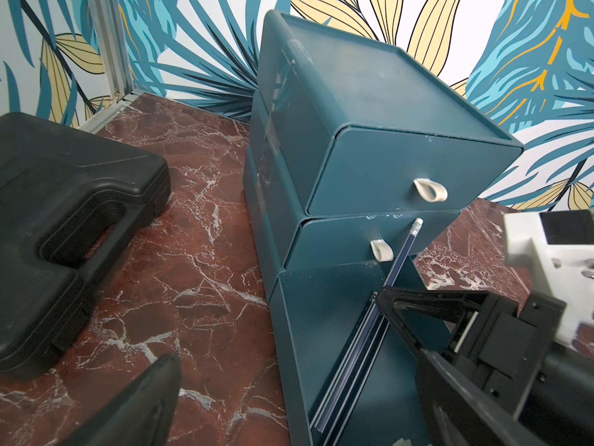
> How big is the sideways gap from the hand to the black plastic case at (42, 184), and which way in centimeters?
25.0 cm to the left, approximately.
> For the black plastic case at (42, 184), give the up-or-down offset from the gripper's boresight in the wrist image. Answer in centimeters.
Estimate: 0.8 cm up.
